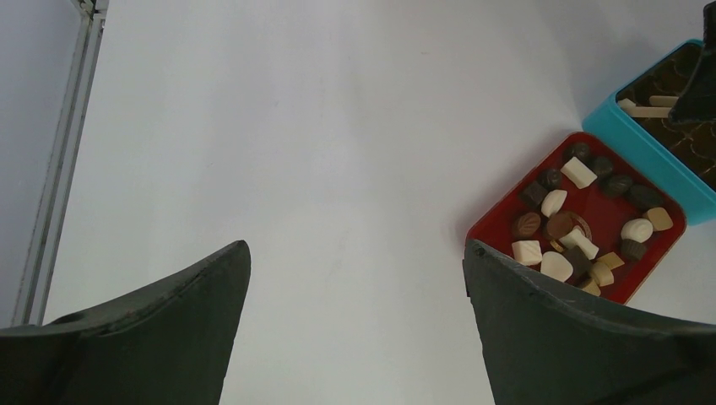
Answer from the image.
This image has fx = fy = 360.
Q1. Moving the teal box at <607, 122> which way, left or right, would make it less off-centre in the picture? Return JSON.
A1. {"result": "left"}

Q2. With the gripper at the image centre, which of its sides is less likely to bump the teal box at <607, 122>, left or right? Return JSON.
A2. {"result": "left"}

